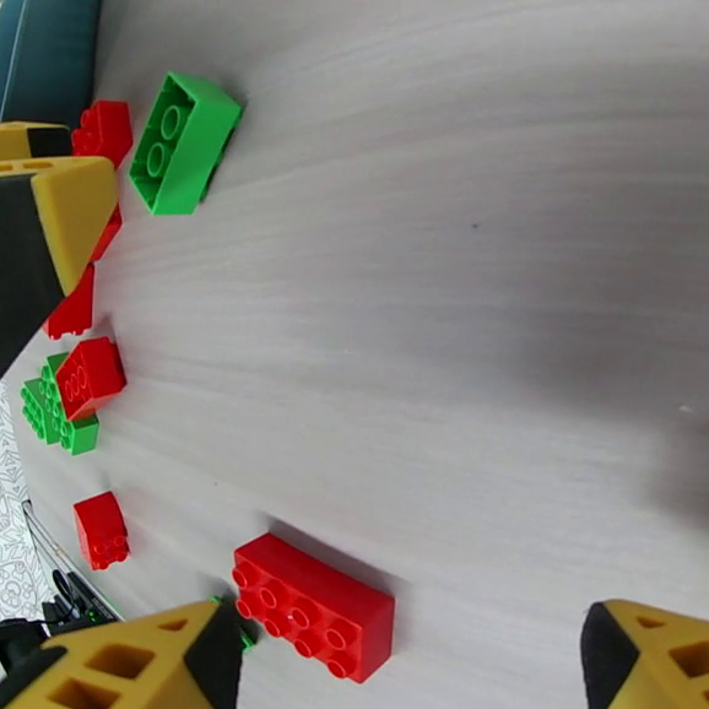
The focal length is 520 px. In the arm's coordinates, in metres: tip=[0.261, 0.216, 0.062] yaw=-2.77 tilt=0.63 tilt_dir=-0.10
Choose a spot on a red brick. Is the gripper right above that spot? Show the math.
Red brick: at (313, 605)
Going straight down, the gripper lands at: (533, 529)
Error right in the image: about -0.067 m
Error up in the image: about -0.040 m
Image right, in the arm's axes = (cos(yaw), sin(yaw)) = (cos(-2.77), sin(-2.77)) = (-0.932, -0.363)
Image up, in the arm's axes = (-sin(yaw), cos(yaw)) = (0.363, -0.932)
Move = error right * image right + error up * image up = -0.067 * (-0.932, -0.363) + (-0.040) * (0.363, -0.932) = (0.048, 0.062) m
Goal = tip + move = (0.261, 0.216) + (0.048, 0.062) = (0.309, 0.278) m
Distance to move = sqrt(0.048^2 + 0.062^2) = 0.078 m
Lined up (within 0.02 m)? 0.078 >= 0.02, so no
